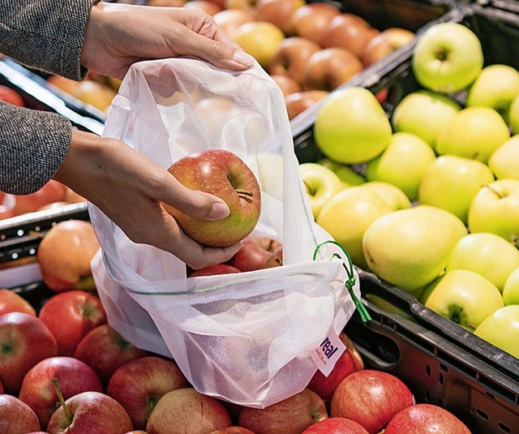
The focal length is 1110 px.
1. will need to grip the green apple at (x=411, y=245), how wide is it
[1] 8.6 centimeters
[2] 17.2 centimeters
[1]
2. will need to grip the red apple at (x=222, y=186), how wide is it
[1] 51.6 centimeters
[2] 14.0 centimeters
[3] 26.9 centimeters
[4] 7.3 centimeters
[4]
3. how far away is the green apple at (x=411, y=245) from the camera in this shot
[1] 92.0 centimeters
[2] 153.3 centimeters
[1]
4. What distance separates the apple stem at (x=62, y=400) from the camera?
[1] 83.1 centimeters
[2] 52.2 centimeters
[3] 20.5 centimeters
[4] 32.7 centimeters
[1]
